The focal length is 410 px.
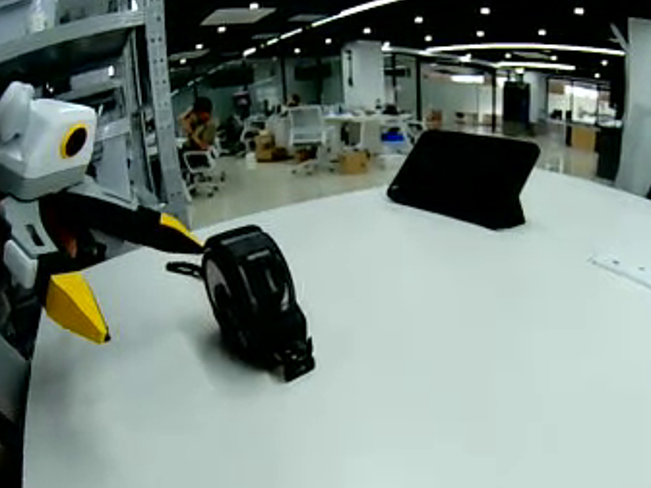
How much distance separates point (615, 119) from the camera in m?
4.14

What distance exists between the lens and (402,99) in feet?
17.85

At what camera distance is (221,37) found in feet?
16.86

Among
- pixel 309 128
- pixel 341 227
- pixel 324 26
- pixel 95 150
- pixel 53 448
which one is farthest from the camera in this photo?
pixel 324 26

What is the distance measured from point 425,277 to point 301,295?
12.1 centimetres

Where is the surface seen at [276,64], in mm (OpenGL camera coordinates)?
(-721, 2619, -5527)

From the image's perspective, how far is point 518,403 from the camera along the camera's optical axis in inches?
8.46

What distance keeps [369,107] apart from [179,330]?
17.867 ft

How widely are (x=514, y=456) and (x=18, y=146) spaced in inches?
14.17

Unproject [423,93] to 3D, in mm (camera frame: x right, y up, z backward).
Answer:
(1301, 2124, -5325)

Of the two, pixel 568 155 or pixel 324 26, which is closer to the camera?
pixel 568 155

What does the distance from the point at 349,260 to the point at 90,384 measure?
27.9 centimetres

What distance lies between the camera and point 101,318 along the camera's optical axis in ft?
0.62

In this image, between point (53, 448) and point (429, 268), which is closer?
point (53, 448)

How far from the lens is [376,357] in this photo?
27.2 cm

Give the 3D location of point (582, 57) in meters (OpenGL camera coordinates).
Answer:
(3.399, 2.787, -4.453)

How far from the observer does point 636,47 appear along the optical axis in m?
3.26

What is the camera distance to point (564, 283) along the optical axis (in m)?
0.36

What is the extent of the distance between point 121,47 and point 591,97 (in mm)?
5454

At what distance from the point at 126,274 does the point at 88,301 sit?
0.29m

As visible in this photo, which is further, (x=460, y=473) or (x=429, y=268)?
(x=429, y=268)

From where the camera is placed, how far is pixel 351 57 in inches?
207.97

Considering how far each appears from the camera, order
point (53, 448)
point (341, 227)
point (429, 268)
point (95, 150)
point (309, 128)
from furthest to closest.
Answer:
1. point (309, 128)
2. point (95, 150)
3. point (341, 227)
4. point (429, 268)
5. point (53, 448)
